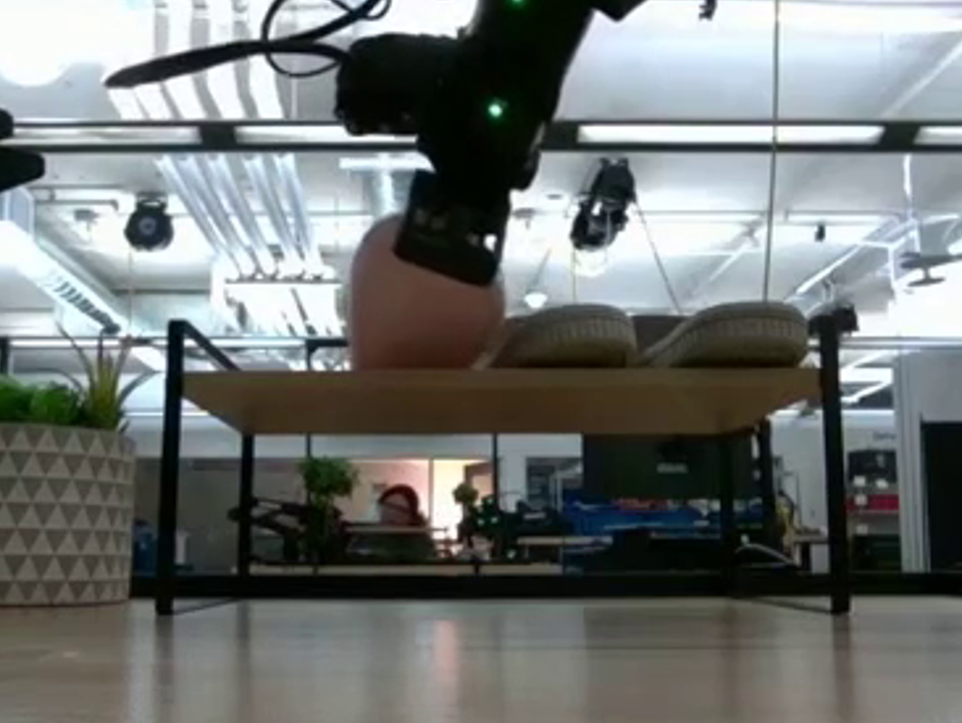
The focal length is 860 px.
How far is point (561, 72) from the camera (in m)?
0.422
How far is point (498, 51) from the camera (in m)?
0.410
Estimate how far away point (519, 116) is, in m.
0.437
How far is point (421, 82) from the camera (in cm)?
44.2
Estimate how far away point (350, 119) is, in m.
0.442
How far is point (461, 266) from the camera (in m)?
0.440
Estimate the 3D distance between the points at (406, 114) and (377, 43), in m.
0.056
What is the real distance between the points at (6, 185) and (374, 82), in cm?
20.4
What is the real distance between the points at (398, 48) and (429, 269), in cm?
12.4
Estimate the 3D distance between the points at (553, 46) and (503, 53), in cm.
2.4
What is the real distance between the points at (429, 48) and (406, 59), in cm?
1.5
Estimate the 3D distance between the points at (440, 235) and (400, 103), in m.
0.077
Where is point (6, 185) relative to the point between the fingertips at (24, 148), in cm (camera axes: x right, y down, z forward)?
-2.4, 0.9, 3.0
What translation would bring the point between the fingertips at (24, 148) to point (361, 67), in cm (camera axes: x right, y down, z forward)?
16.6, -5.3, 2.7
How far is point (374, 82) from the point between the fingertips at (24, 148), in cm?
17.7
